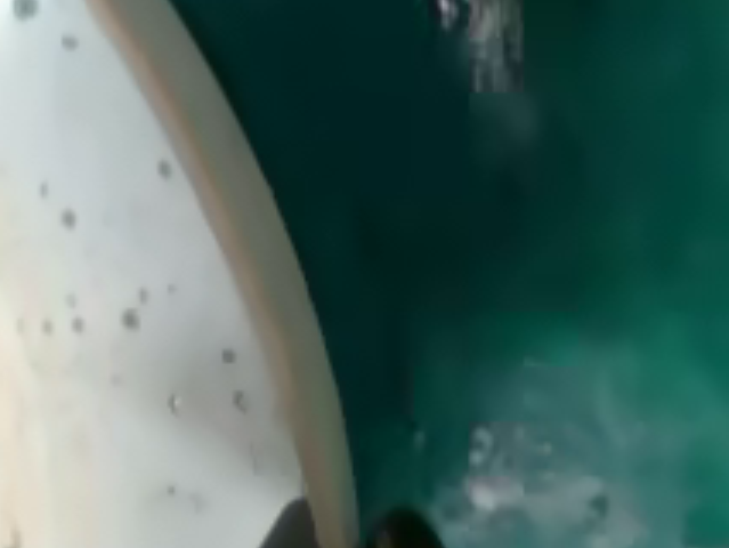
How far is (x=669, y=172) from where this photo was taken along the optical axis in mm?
115

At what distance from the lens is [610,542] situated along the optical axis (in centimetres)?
13.0

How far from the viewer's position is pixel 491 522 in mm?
133

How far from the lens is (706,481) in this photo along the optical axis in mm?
125

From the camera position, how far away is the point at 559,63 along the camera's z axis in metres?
0.11

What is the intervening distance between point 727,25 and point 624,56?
10 millimetres

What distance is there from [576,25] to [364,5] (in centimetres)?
2.2

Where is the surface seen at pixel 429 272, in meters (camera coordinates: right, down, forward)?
(0.007, 0.000, 0.125)

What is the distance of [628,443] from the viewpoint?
0.413ft

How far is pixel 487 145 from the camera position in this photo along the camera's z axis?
11.9 centimetres

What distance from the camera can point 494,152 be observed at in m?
0.12

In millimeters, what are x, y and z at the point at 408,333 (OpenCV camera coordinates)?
(5, 6, 127)

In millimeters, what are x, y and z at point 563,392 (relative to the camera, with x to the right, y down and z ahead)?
(22, 13, 126)

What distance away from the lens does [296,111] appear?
12.2 cm
